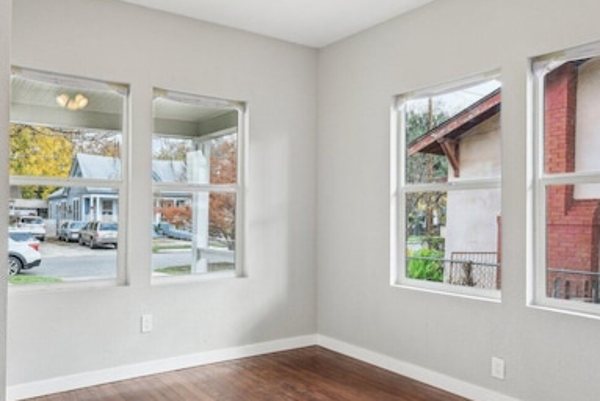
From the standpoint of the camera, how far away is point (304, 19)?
13.6ft

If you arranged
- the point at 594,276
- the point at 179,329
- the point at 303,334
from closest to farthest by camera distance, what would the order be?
the point at 594,276 → the point at 179,329 → the point at 303,334

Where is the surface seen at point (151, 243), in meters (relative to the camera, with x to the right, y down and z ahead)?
(-1.17, 0.34, 3.75)

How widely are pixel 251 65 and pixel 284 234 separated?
1.55 m

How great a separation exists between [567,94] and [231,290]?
2.80m

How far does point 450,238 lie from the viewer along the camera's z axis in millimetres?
3890

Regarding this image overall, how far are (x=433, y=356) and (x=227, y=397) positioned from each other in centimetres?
156

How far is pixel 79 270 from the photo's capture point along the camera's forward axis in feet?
11.5

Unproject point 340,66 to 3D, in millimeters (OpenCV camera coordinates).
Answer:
(348, -1217, 4653)

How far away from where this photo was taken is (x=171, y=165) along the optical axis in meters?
3.99

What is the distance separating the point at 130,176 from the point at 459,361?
2740 mm

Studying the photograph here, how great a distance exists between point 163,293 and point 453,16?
9.78ft

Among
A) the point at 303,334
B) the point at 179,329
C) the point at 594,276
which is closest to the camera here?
the point at 594,276

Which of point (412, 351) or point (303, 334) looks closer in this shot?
point (412, 351)

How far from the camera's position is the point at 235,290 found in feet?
14.0

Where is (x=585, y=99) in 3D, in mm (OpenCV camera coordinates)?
(1671, -595, 3216)

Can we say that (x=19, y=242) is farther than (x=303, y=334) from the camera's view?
No

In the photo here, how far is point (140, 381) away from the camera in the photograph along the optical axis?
355cm

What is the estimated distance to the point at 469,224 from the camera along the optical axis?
12.4 ft

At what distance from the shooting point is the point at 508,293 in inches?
134

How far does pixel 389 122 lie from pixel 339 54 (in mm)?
930

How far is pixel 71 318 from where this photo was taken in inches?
132
